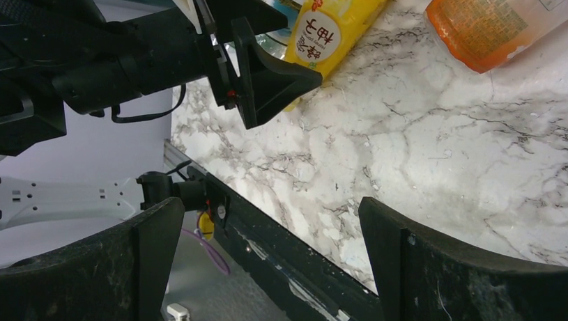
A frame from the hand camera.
Report the depth value at the orange bottle at pixel column 494, row 30. Measure in mm. Roughly is fine. Format: JSON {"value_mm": 177}
Is the separation between the spot at pixel column 485, row 89 and the camera under 480mm? Format: JSON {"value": true}
Would the spot at pixel column 431, row 125 be more than 600mm from the camera in this shot? Format: JSON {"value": false}
dist the orange bottle at pixel column 494, row 30 to the spot at pixel column 380, row 225 in mm? Roughly is fine. Format: JSON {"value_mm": 145}
